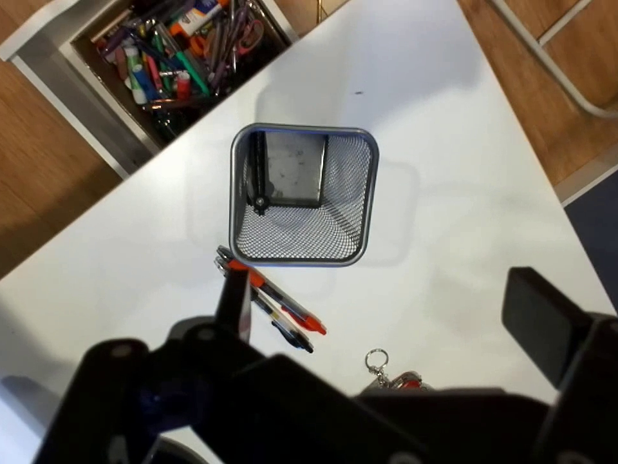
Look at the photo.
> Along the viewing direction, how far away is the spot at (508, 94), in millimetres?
Maybe 1273 mm.
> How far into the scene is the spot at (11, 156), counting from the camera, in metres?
I'd estimate 1.110 m.
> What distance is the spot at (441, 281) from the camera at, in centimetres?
It's 49.4 cm away.
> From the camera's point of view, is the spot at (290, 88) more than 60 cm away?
Nope.
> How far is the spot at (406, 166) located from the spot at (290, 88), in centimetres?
Just about 13.0 cm.
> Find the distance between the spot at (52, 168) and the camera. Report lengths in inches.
44.7 in from the camera.
